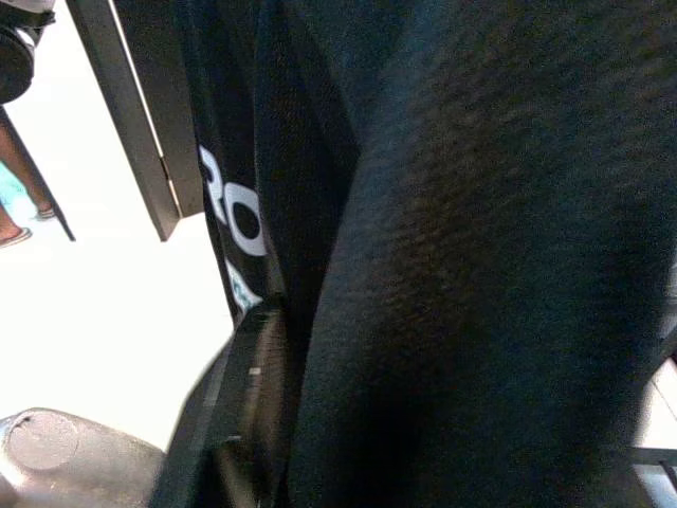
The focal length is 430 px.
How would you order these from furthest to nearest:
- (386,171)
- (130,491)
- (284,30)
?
(130,491) > (284,30) > (386,171)

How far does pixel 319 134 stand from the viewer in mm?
84

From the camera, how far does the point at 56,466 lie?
0.334 metres

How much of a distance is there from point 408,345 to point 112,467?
40.3cm

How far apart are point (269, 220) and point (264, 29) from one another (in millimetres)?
39

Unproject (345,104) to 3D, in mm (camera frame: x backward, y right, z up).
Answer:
(-71, 2, 24)

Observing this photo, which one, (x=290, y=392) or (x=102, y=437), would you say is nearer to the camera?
(x=290, y=392)

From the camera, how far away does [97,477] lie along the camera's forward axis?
349 millimetres

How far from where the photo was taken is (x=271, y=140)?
0.089 meters

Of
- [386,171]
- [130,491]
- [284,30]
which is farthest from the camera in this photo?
[130,491]

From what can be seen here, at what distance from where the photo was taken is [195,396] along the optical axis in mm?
69

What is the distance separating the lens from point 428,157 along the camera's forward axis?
5.7cm

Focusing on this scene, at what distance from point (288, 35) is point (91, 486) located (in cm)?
40.4

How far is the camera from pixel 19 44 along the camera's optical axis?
12.24 inches

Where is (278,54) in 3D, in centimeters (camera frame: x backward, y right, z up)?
(-8.2, -1.1, 3.7)

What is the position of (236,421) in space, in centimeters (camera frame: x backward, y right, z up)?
(-6.2, -1.5, -2.6)

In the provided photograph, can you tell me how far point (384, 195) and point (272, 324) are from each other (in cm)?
4.2

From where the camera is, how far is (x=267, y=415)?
67 mm

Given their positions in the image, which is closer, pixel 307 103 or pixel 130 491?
pixel 307 103

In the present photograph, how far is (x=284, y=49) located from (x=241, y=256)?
2.71 inches

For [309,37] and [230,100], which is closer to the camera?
[309,37]

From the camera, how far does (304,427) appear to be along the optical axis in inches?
2.66
